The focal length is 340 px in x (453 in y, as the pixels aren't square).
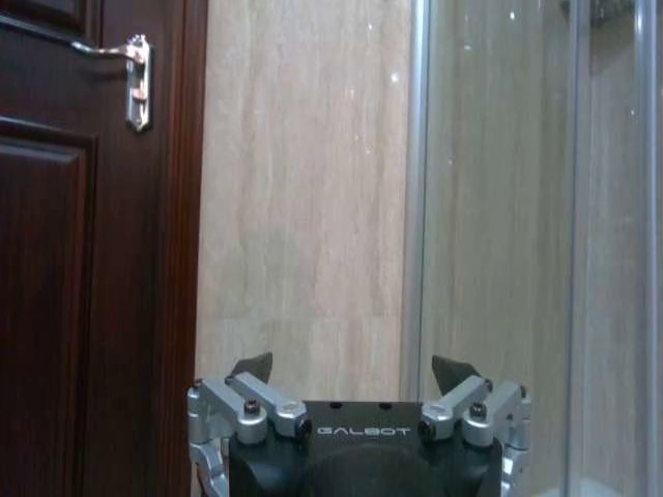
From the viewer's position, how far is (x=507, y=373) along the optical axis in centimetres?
64.7

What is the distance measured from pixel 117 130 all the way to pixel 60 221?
0.557 feet

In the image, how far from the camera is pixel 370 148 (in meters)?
0.84

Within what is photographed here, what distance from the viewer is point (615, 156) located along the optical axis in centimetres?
52.1

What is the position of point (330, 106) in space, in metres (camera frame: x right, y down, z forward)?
(-0.012, -0.254, 0.789)

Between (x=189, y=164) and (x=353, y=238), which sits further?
(x=353, y=238)

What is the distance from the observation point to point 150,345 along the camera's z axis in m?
0.69

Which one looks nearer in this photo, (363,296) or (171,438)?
(171,438)

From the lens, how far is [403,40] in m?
0.88

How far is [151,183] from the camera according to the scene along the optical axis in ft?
2.36

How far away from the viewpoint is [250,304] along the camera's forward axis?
0.71 m

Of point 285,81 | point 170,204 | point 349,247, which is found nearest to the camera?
point 170,204

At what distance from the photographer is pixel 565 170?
0.57 m

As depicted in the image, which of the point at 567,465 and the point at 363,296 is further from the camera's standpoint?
the point at 363,296

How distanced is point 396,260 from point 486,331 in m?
0.26

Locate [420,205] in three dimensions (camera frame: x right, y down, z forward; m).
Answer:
(0.211, -0.088, 0.859)

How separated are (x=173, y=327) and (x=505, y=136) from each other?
70.3 cm

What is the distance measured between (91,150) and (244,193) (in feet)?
1.00

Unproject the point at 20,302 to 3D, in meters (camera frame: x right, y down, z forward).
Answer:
(-0.592, 0.071, 0.635)

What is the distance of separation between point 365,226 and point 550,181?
0.39 meters

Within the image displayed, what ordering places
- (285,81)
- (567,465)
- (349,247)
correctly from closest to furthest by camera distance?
(567,465) < (285,81) < (349,247)

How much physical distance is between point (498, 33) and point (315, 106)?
1.318ft

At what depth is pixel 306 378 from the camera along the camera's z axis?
0.77 metres
